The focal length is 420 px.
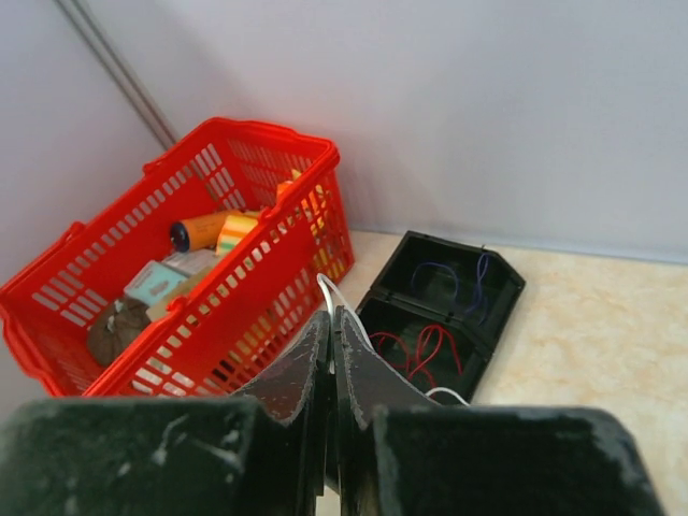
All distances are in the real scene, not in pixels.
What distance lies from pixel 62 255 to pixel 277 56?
1.418 ft

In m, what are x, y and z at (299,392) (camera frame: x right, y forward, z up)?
(-0.008, 0.079, -0.025)

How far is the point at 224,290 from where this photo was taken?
526 mm

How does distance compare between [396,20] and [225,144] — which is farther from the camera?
[225,144]

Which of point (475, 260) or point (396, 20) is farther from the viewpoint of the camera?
point (475, 260)

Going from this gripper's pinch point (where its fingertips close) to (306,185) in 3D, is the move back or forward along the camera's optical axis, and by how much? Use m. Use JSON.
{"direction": "forward", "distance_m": 0.390}

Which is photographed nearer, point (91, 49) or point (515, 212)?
point (515, 212)

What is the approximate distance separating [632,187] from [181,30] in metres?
0.667

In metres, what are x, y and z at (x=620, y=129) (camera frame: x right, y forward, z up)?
(0.319, 0.479, 0.152)

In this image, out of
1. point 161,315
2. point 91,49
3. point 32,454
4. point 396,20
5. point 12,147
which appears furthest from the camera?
point 91,49

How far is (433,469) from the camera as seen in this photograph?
31mm

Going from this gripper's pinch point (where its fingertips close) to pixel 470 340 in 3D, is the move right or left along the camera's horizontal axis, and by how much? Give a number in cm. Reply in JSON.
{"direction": "right", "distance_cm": 16.2}

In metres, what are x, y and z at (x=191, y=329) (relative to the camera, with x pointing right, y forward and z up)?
(-0.178, 0.491, -0.079)

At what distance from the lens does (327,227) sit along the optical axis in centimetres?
62.8

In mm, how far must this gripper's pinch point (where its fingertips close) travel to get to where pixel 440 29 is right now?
447

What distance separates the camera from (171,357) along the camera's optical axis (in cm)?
48.1

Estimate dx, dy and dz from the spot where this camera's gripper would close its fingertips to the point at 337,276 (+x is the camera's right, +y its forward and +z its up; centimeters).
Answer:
(-0.8, 56.2, -0.6)

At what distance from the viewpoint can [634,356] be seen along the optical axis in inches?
20.13

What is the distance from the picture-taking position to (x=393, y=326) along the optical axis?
0.608 meters

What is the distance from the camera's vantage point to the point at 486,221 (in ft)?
2.231

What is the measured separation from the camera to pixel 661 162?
19.24 inches

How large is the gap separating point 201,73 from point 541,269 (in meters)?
0.616

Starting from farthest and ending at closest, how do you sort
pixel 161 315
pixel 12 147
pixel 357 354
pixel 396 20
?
pixel 12 147 > pixel 161 315 > pixel 396 20 > pixel 357 354

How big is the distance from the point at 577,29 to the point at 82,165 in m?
0.731

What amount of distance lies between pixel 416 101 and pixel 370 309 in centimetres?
28.8

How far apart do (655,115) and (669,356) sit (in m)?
0.282

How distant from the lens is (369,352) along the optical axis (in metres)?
0.105
